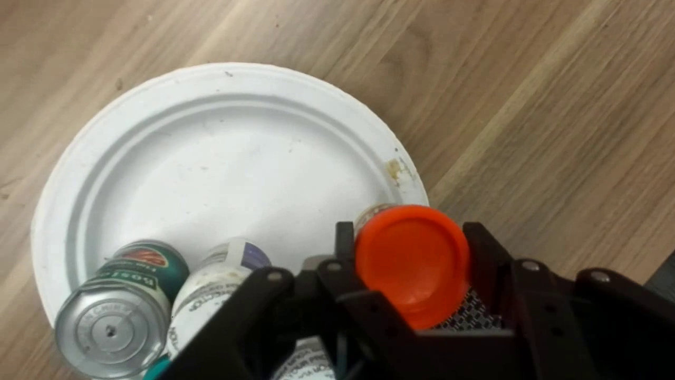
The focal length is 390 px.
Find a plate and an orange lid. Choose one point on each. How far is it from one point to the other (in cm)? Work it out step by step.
Plate: at (235, 151), depth ~ 22.2 cm
Orange lid: at (411, 248), depth ~ 15.4 cm
Offset across the image ~ 10.0 cm
Depth offset = 22.2 - 15.4 = 6.8 cm
Distance = sqrt(offset across the image**2 + depth offset**2) = sqrt(10.0**2 + 6.8**2) = 12.1 cm
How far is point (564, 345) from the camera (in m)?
0.082
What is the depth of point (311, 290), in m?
0.119
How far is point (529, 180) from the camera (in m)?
0.253
